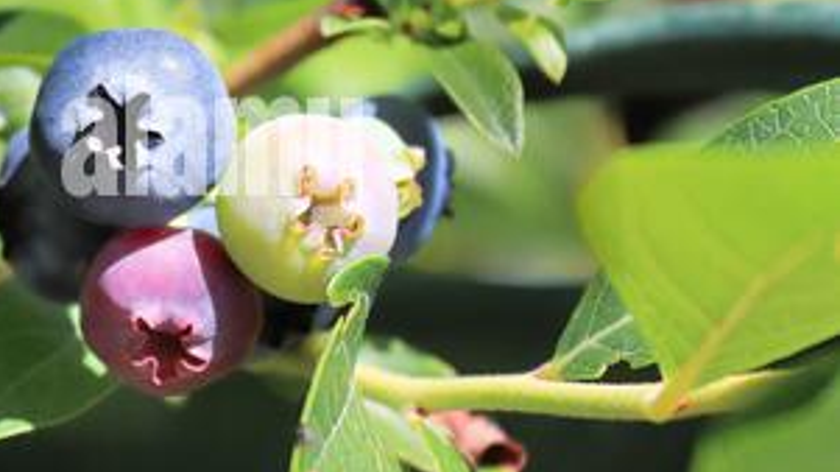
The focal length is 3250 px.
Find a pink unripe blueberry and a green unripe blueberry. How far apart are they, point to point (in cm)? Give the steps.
Pink unripe blueberry: at (168, 311), depth ≈ 22.9 cm
Green unripe blueberry: at (305, 202), depth ≈ 22.5 cm
Offset across the image ≈ 1.2 cm
Depth offset = 22.9 - 22.5 = 0.4 cm
Distance = sqrt(offset across the image^2 + depth offset^2) = sqrt(1.2^2 + 0.4^2) = 1.3 cm
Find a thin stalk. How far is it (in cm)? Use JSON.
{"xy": [540, 392], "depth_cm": 23.7}
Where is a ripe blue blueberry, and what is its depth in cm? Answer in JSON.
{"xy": [132, 127], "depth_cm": 23.2}
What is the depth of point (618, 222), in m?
0.209
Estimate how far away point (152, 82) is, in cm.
23.2
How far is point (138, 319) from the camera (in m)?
0.230
